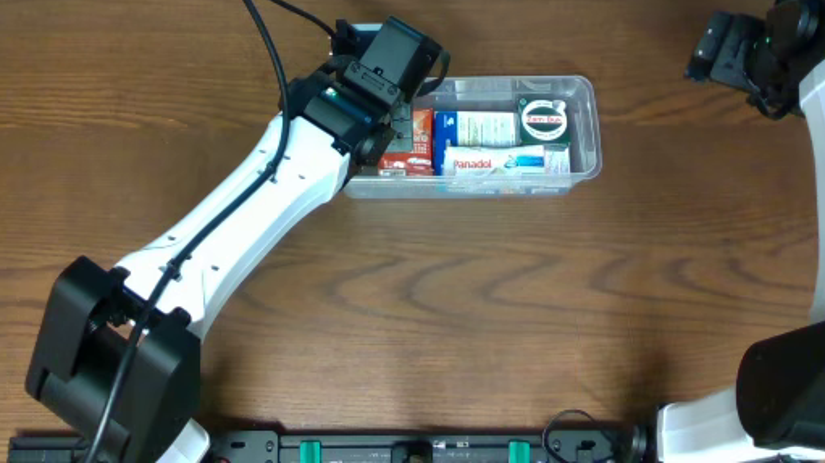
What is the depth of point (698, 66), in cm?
70.4
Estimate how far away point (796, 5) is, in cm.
50.0
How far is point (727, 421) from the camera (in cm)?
56.2
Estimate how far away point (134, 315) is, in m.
0.461
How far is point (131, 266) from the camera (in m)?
0.444
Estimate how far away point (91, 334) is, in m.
0.475
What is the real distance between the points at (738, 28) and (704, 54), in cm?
3.8
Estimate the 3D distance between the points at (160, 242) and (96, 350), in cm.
8.2
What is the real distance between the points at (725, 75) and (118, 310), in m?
0.554
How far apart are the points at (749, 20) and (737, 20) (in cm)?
1.1
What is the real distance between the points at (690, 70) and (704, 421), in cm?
32.1
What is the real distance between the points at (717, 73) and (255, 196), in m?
0.447
